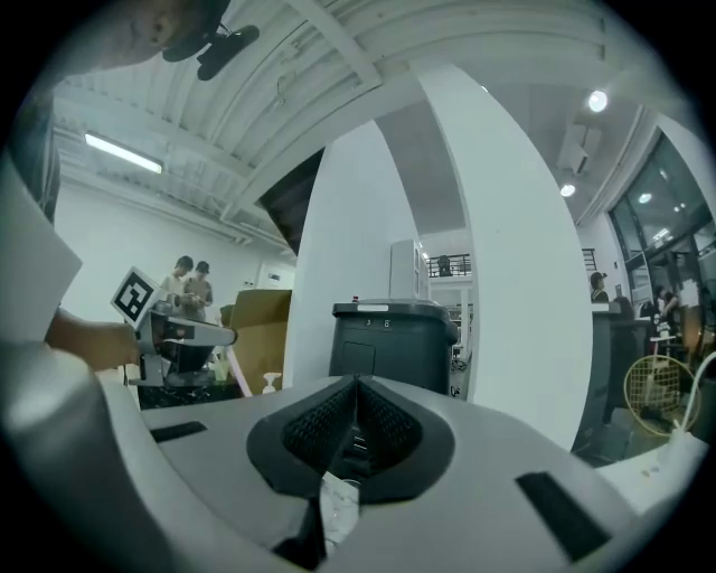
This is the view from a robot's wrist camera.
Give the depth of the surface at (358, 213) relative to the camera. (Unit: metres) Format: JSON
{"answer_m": 1.349}
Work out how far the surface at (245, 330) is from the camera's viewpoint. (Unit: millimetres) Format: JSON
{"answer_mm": 809}
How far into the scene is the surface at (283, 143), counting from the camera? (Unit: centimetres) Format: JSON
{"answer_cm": 113.2}
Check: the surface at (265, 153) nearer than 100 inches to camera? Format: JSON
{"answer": true}
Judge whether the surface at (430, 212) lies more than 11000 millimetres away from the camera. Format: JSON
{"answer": false}
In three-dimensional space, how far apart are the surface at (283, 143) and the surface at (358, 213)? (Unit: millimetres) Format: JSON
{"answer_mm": 931}
